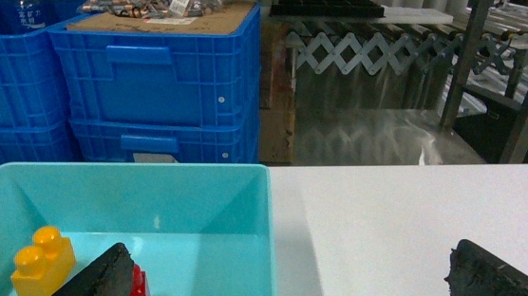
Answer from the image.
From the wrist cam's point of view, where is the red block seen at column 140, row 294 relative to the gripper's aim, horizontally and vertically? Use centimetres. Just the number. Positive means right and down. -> (-11.5, 21.3)
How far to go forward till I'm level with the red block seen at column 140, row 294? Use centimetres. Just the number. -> 16.5
